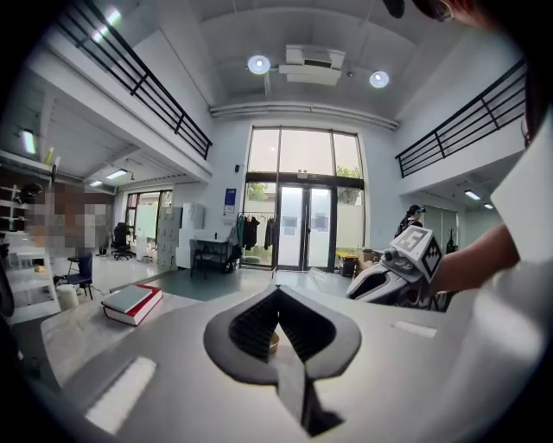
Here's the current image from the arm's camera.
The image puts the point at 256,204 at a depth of 11.9 ft.
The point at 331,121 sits 11.1 ft from the camera.
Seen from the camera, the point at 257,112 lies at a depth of 10.9 ft.
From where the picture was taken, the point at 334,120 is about 11.1 ft away.
